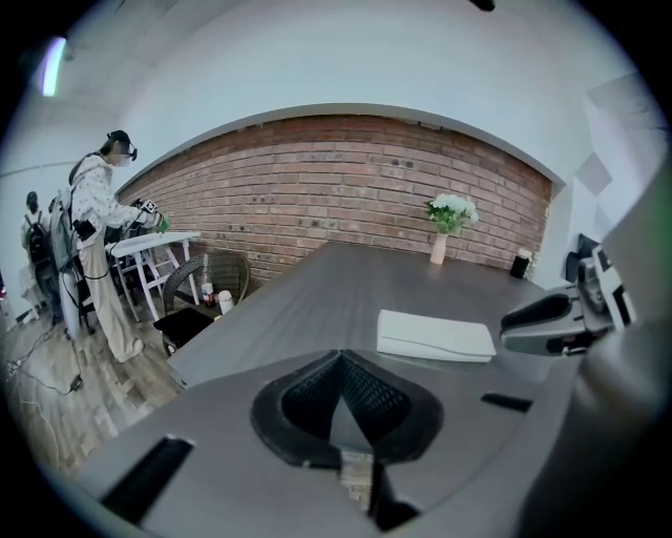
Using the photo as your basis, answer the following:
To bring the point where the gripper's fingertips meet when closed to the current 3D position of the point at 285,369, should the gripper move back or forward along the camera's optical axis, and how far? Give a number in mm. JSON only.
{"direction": "forward", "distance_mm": 44}

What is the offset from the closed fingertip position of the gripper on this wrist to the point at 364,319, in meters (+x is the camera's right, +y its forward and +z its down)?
(0.034, 0.139, 0.028)

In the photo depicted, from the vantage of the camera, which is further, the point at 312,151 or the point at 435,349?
the point at 312,151

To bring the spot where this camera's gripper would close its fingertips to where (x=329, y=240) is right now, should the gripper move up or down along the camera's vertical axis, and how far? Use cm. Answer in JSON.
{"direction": "up", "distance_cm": 21.6}

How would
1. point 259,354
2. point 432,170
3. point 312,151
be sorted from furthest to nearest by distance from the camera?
point 312,151, point 432,170, point 259,354

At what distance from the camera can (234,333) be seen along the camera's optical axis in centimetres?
18.6

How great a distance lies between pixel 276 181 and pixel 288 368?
927 mm

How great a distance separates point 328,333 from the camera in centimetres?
21.3

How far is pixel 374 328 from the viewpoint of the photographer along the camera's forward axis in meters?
0.231

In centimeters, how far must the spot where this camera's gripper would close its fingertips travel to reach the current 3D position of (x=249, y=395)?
11.4

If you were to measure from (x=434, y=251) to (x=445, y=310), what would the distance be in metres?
0.421

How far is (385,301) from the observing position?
31.0cm

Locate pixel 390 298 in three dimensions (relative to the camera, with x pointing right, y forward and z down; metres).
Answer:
(0.106, 0.319, 0.061)

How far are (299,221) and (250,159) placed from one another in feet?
1.675

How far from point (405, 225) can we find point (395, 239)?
0.290ft

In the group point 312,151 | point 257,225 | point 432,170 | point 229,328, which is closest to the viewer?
point 229,328

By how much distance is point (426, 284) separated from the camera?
40.4cm

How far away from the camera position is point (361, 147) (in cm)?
67.0

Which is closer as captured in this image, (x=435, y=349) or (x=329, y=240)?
(x=435, y=349)

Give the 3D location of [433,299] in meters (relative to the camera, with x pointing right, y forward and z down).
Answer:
(0.212, 0.324, 0.068)

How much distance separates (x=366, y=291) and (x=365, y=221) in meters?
0.541

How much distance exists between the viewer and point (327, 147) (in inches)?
27.33

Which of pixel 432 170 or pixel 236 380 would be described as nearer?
pixel 236 380

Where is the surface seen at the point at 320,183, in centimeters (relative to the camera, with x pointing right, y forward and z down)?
(-9.5, 76.2, -45.0)

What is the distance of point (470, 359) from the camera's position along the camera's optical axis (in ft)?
0.511

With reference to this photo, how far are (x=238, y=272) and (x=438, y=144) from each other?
1244 millimetres

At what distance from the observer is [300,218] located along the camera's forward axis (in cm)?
83.7
